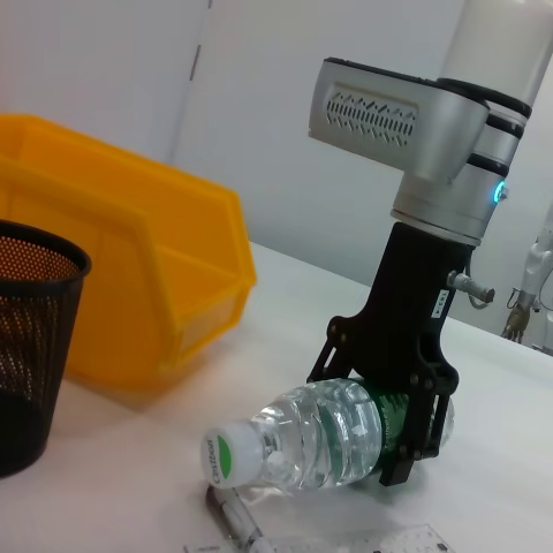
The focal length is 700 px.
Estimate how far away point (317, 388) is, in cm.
38.7
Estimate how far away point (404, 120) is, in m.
0.365
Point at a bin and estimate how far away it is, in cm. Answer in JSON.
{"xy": [125, 288], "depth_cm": 41.8}
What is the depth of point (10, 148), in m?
0.544
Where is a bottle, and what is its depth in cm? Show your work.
Location: (320, 433)
Opposite edges: (298, 388), (311, 487)
Size in pixels = √((311 − 298)² + (487 − 388)²) = 100 px
Physical size ≈ 5.2 cm
Depth = focal length × physical size ÷ size in pixels = 700 × 5.2 ÷ 100 = 36.4 cm
